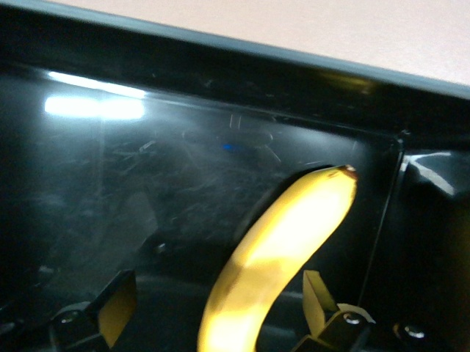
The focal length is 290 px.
hand-cam up/down offset from the tool axis to the banana located at (275, 257) - Up by 1.7 cm.
required lateral move for the banana located at (275, 257) - Right.
